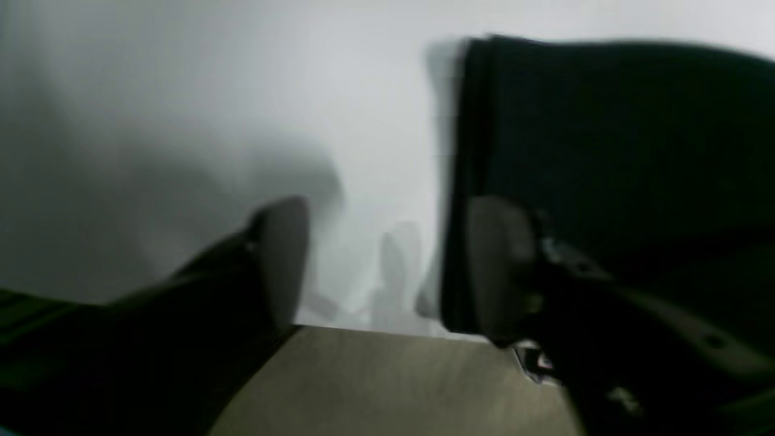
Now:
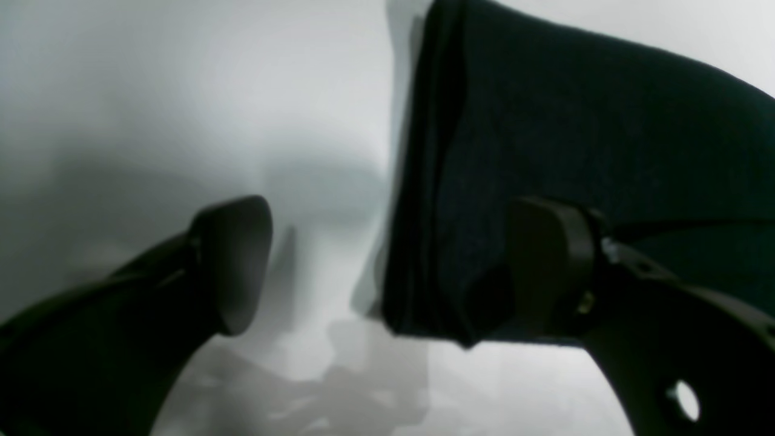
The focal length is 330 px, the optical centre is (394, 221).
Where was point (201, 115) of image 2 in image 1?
[316, 15]
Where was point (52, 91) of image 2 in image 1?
[218, 20]
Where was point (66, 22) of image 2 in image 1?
out of view
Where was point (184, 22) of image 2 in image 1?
out of view
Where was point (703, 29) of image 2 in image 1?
out of view
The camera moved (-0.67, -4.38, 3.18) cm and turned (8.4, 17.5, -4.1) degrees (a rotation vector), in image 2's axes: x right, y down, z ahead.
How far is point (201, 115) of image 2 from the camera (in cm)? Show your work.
Same point in image 1: (316, 15)
Lens distortion: small
Corrected for the turn = (316, 15) rotated by (-8.4, -17.5, 4.1) degrees = (224, 49)
Shift in y = 49 - 115 = -66 px
Pixels from centre = 49 - 221 = -172 px
Depth = (focal length × move down - pixels from centre × move ahead) / shift = (330 × (-4.38) - (-172) × 3.18) / (-66) = (-1445.4 - (-546.96)) / (-66) = -898.44 / (-66) = 13.6 cm
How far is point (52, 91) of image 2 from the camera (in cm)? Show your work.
Same point in image 1: (218, 20)
Lens distortion: too large to triangulate
Depth ≈ 12.8 cm
